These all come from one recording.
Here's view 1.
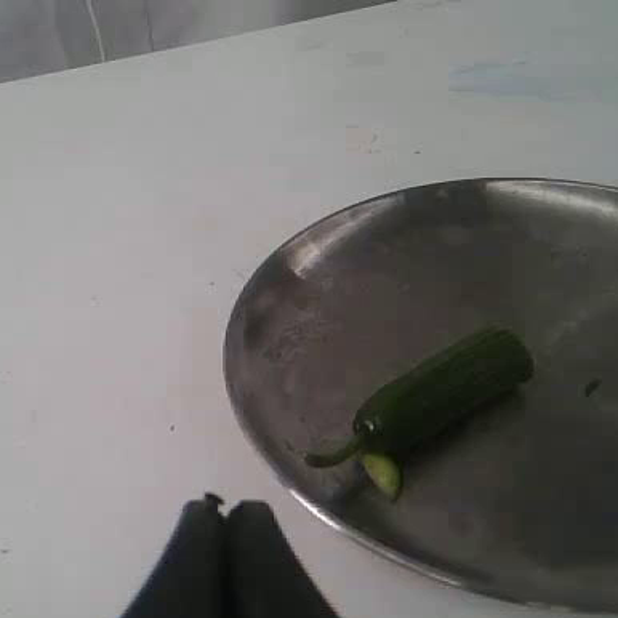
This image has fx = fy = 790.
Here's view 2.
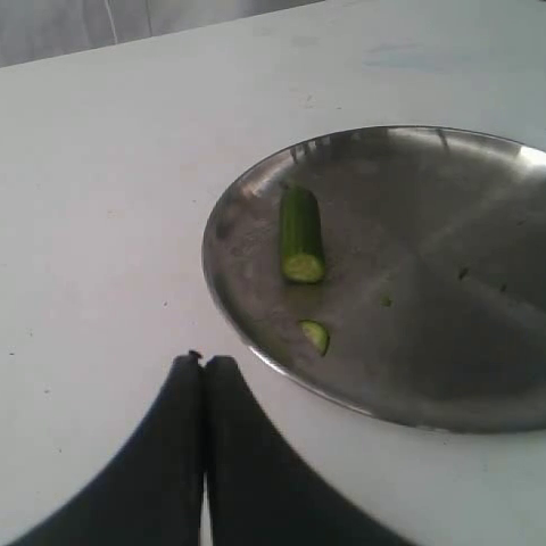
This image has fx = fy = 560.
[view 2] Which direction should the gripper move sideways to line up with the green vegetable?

right

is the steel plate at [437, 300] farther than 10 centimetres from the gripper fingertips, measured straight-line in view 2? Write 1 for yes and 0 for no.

1

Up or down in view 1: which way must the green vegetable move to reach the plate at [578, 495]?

down

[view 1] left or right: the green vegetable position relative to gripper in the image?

right

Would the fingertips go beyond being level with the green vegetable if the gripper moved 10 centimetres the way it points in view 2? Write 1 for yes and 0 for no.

0

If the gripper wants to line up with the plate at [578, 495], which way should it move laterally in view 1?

right

